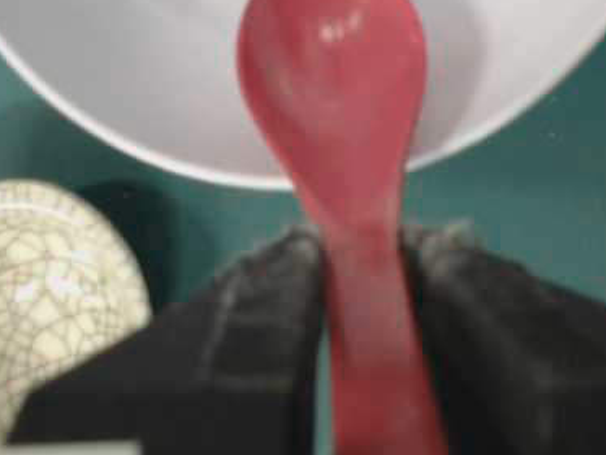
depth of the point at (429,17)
24.1 cm
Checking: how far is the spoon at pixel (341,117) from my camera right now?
18.2 cm
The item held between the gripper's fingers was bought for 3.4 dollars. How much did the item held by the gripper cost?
3.4 dollars
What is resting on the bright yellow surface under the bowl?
The surface under the bowl is dark green, not yellow.
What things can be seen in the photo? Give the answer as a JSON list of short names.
["spoon", "white bowl", "round object with a crackle pattern", "gripper fingers", "green surface"]
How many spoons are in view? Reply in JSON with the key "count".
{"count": 1}
